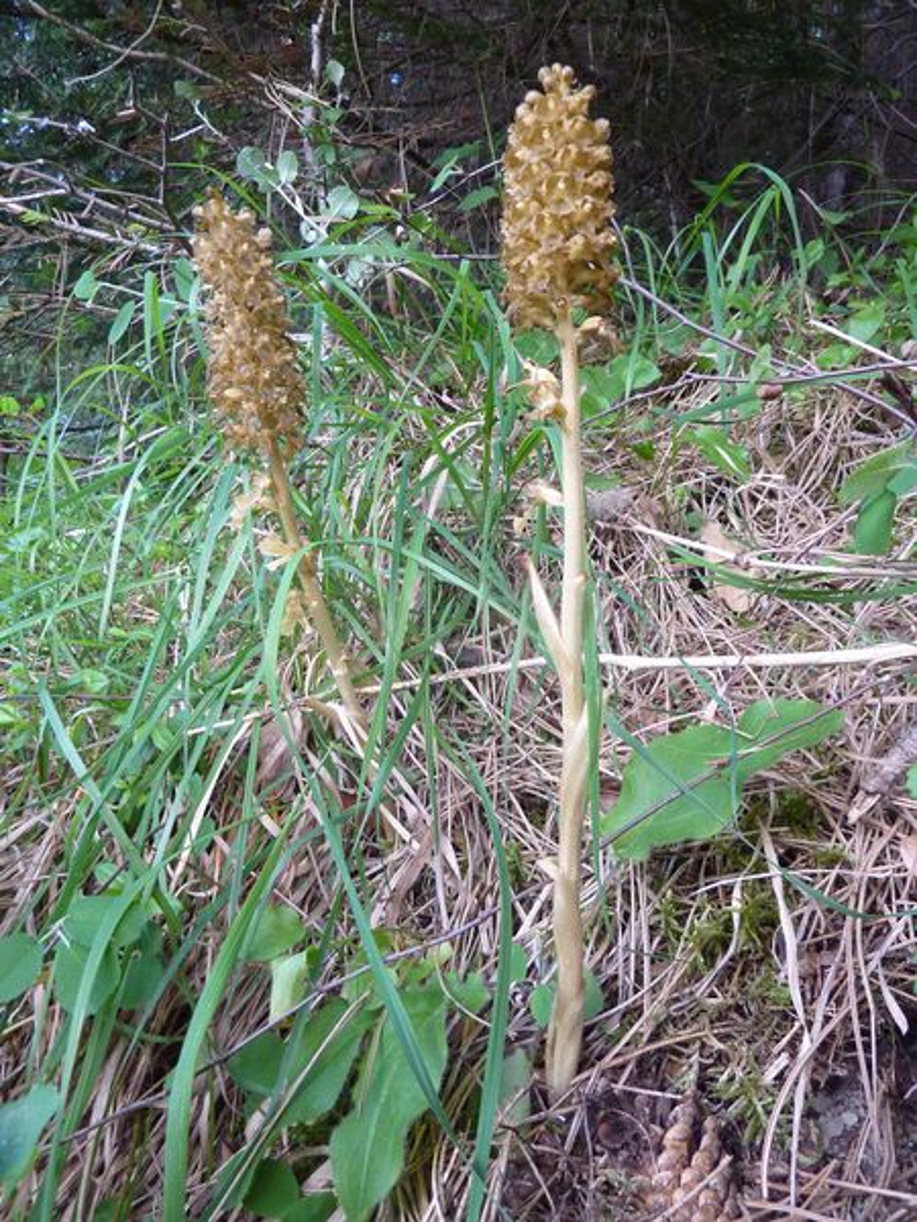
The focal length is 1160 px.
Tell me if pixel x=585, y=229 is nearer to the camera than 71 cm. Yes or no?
Yes
